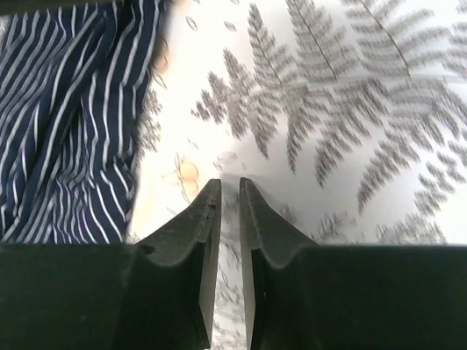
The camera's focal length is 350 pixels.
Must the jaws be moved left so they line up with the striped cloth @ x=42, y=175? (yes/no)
Yes.
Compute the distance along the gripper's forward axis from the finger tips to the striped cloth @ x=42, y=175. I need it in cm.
2.1
